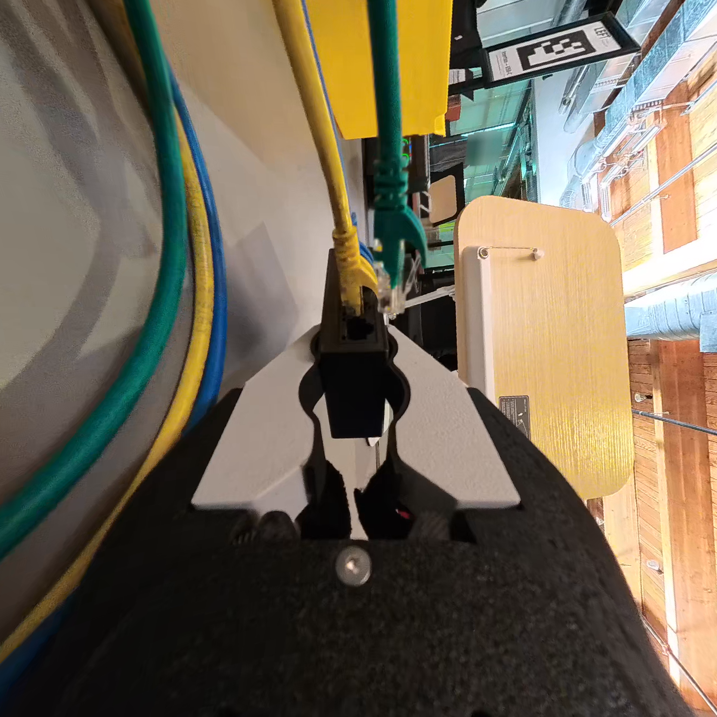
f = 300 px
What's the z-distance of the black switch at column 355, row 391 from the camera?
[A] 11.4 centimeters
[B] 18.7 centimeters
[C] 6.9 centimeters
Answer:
[A]
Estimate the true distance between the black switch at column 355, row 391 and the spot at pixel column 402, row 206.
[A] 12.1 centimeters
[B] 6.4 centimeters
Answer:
[B]
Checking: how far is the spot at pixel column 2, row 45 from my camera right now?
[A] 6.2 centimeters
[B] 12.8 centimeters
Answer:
[A]
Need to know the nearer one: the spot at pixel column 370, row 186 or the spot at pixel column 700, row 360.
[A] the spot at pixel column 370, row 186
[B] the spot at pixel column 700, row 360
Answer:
[A]
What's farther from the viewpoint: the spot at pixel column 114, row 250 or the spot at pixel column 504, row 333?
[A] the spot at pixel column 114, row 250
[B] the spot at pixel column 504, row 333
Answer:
[B]
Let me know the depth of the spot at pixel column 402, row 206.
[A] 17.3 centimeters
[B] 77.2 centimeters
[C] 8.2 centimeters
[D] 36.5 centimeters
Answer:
[C]
